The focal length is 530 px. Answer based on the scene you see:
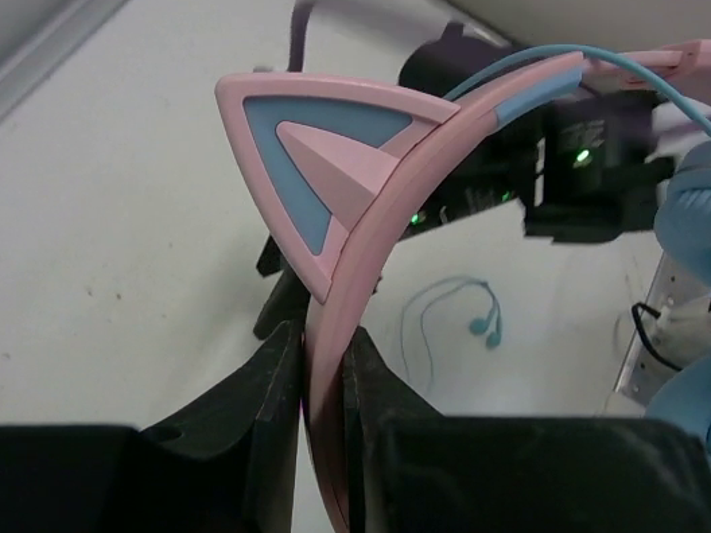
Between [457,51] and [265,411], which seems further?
[457,51]

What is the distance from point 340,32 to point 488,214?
288 mm

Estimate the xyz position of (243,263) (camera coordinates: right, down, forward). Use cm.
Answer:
(-11.4, -0.4, 53.0)

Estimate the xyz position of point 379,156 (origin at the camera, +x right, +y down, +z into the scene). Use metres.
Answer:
(0.005, -0.025, 0.120)

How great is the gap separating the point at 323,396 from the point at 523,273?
0.512 metres

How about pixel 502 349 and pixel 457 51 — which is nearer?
pixel 457 51

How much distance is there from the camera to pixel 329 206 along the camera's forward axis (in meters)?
0.119

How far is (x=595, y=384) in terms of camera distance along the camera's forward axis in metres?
0.572

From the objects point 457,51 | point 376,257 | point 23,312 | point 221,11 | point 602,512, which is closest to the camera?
point 602,512

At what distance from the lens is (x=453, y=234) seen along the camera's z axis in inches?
23.27

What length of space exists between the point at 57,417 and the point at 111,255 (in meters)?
0.157

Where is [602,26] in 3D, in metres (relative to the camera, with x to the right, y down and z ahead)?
(0.324, -0.316, 0.695)

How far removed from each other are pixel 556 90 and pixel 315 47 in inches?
22.20

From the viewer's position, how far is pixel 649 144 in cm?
27.8

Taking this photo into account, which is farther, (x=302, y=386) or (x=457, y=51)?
(x=457, y=51)

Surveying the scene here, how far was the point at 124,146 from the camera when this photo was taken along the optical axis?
1.775ft

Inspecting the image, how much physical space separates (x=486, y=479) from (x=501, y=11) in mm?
830

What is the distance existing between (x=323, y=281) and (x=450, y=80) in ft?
0.579

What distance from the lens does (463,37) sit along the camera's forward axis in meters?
0.269

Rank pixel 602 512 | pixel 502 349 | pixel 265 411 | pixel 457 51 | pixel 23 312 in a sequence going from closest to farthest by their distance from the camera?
pixel 602 512 → pixel 265 411 → pixel 457 51 → pixel 23 312 → pixel 502 349

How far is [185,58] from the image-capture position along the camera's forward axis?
1.933ft

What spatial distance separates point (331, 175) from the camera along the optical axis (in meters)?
0.118

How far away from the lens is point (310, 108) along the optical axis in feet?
0.380
